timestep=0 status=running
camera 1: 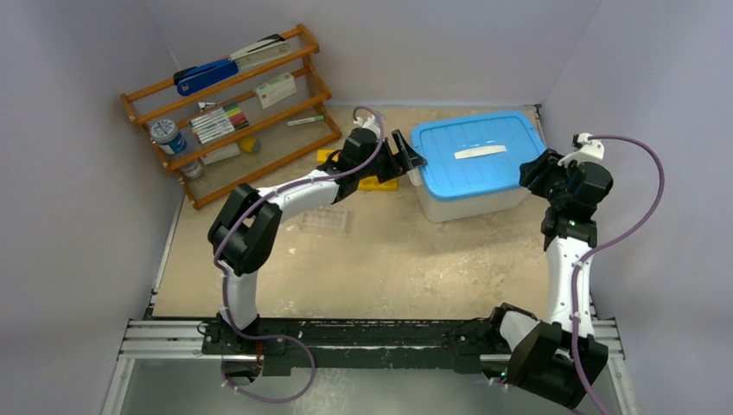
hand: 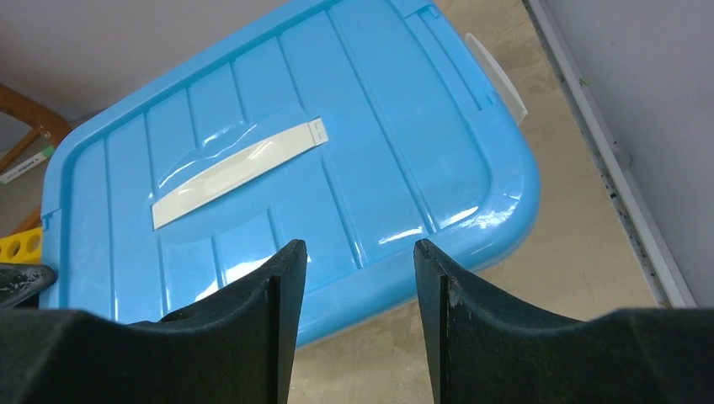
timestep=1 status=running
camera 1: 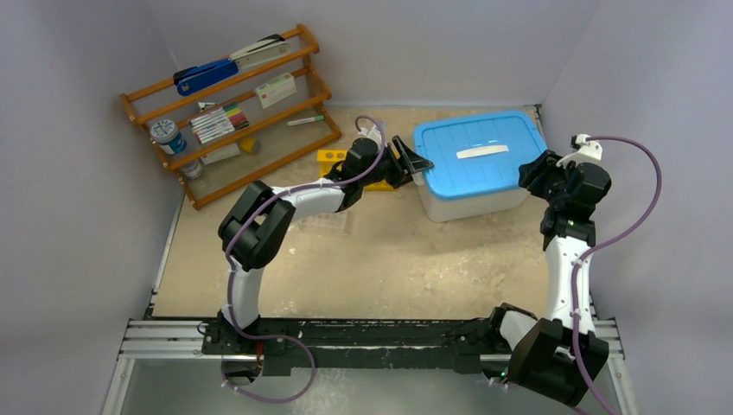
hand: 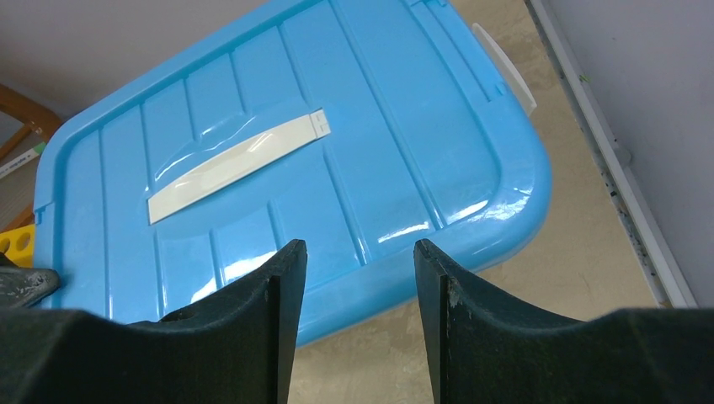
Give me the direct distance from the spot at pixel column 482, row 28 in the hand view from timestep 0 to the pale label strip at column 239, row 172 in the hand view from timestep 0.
From the spot at pixel column 482, row 28 in the hand view from timestep 0 to the pale label strip at column 239, row 172 in the hand view from timestep 0 it is 14in.
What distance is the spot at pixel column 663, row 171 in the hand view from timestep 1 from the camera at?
The estimated depth of the spot at pixel column 663, row 171 in the hand view from timestep 1 from the camera is 13in.
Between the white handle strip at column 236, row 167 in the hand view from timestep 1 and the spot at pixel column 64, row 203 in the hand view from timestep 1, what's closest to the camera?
Of the white handle strip at column 236, row 167 in the hand view from timestep 1 and the spot at pixel column 64, row 203 in the hand view from timestep 1, the camera is closer to the white handle strip at column 236, row 167 in the hand view from timestep 1.
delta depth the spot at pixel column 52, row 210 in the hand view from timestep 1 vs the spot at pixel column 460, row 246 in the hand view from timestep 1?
The depth gap between the spot at pixel column 460, row 246 in the hand view from timestep 1 and the farther spot at pixel column 52, row 210 in the hand view from timestep 1 is 4in.
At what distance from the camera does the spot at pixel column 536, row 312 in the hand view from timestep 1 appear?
The distance between the lens and the spot at pixel column 536, row 312 in the hand view from timestep 1 is 3in.
